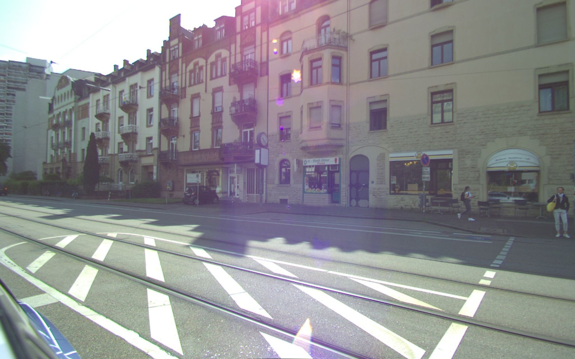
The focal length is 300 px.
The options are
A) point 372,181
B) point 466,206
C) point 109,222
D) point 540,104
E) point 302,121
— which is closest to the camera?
point 109,222

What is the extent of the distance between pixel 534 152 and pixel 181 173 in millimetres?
29316

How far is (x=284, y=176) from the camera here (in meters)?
26.7

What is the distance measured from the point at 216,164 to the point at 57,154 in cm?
4042

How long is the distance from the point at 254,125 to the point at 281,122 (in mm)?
2855

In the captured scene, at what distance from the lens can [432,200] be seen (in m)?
17.6

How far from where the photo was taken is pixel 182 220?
46.5 ft

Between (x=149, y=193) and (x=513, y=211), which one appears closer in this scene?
(x=513, y=211)

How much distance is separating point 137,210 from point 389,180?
1732 cm

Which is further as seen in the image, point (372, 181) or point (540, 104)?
point (372, 181)

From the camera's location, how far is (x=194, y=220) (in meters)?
14.5

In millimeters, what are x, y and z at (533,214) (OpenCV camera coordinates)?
(12488, 1719, 14872)

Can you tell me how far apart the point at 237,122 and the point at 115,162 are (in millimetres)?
24443

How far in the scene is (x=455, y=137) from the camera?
1712 cm

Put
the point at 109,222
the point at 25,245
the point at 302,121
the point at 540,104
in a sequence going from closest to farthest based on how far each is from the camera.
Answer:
the point at 25,245, the point at 109,222, the point at 540,104, the point at 302,121

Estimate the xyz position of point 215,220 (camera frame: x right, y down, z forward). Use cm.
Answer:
(-343, 204, 1508)

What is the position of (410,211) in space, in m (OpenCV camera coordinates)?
(7.75, 1.98, 18.21)

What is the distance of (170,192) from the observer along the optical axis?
33.5 meters

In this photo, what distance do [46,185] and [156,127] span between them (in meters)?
20.9

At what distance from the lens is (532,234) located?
1101 cm

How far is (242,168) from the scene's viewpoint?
2706 centimetres

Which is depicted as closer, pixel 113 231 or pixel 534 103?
pixel 113 231

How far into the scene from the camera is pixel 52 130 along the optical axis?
5771 centimetres
